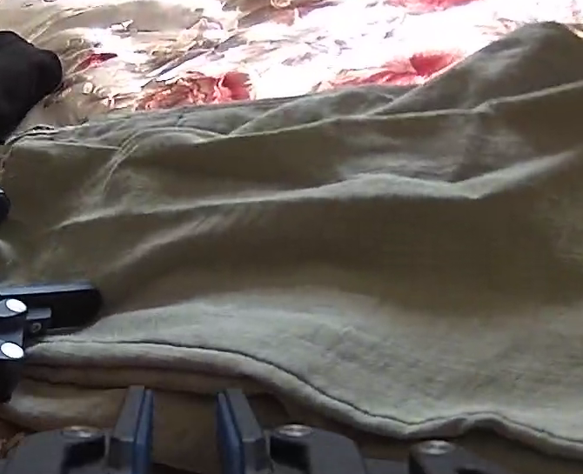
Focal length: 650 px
* **the pants near (448, 257) camera range:** 8.1 inches
* **camera depth of the surface at (225, 303):** 8.4 inches
* **further back: the surface at (527, 458) or the surface at (135, 208):** The surface at (135, 208)
* **depth offset the surface at (290, 51) relative to the surface at (204, 439):** 8.5 inches
* **depth of the surface at (138, 278):** 9.2 inches
* **the surface at (502, 452) depth value:** 6.0 inches
* **dist the pants near (448, 257) to the surface at (290, 51):** 8.6 inches
